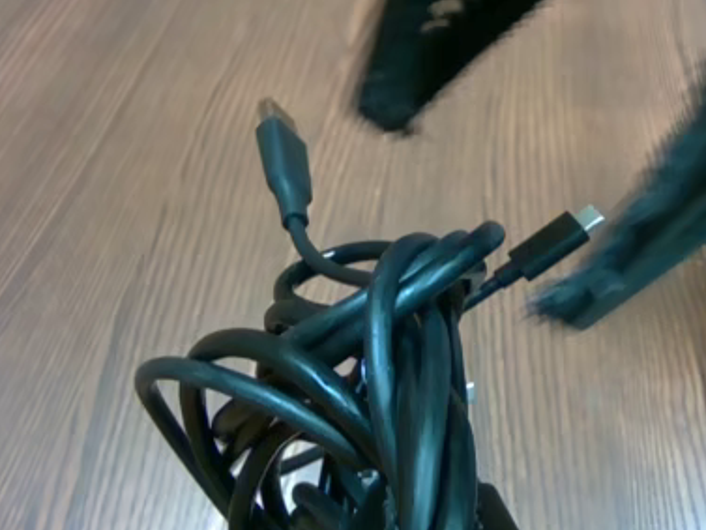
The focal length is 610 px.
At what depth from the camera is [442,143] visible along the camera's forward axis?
59.6cm

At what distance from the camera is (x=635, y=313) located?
1.543 feet

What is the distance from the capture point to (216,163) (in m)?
0.604

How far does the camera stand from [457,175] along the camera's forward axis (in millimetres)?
572

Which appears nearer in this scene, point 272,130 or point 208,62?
point 272,130

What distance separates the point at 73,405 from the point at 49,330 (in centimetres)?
7.3

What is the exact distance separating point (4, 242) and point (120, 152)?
12.8cm

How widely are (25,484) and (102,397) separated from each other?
7.2 cm

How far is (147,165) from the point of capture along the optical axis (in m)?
0.609

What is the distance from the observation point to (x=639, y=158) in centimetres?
56.7

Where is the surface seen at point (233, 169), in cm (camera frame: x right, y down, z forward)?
(-10.9, -8.9, 59.7)

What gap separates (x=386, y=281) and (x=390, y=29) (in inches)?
2.17

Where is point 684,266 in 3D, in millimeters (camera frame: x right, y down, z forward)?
(286, 1, 491)

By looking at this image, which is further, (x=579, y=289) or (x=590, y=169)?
(x=590, y=169)

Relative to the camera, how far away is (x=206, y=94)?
2.169 feet

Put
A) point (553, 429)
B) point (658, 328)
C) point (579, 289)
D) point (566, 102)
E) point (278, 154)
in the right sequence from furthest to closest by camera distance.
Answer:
point (566, 102) → point (658, 328) → point (553, 429) → point (278, 154) → point (579, 289)

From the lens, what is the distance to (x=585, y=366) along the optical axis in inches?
17.70

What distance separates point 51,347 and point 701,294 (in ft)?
1.722

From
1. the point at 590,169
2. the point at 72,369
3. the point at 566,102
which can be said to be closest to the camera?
the point at 72,369

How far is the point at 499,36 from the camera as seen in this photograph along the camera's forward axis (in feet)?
0.459

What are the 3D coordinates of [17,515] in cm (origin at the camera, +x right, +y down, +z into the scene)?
(-22.0, 16.8, 43.3)

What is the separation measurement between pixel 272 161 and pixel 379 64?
42mm
